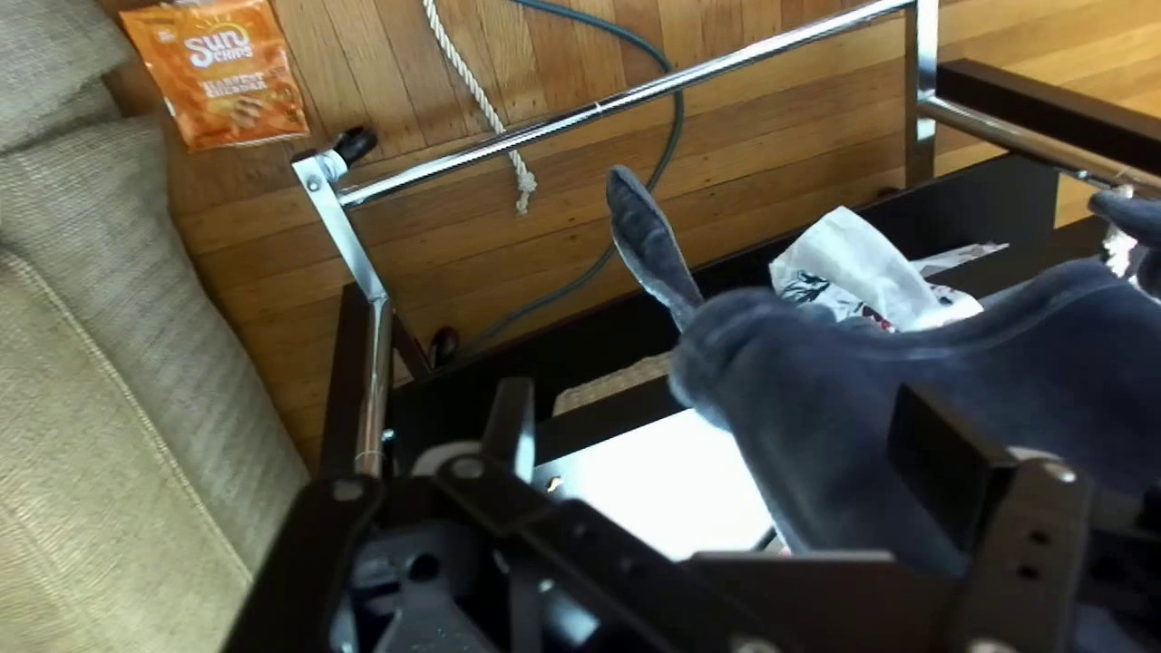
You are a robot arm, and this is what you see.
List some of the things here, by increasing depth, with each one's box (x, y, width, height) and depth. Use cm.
1. beige fabric couch: [0, 0, 307, 653]; 53.3 cm
2. white plastic bag: [770, 207, 212, 124]; 58.7 cm
3. orange chip bag: [121, 0, 187, 151]; 71.0 cm
4. white rope: [422, 0, 115, 215]; 84.7 cm

